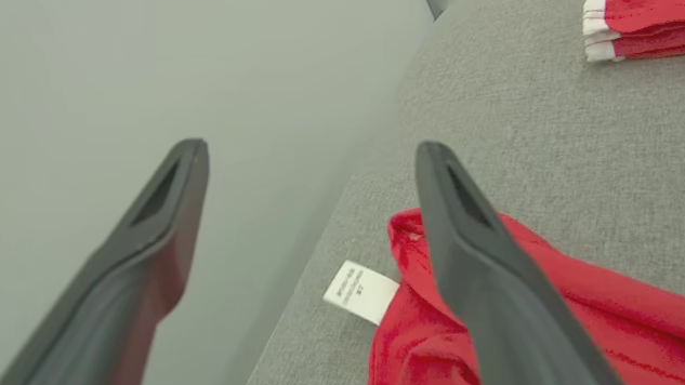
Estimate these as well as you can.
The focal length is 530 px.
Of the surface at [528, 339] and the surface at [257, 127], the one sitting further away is the surface at [257, 127].
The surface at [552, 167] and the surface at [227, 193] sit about 36.8 cm from each other.
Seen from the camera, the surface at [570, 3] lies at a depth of 44.0 cm.
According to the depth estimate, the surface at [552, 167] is 32.0 cm from the camera.
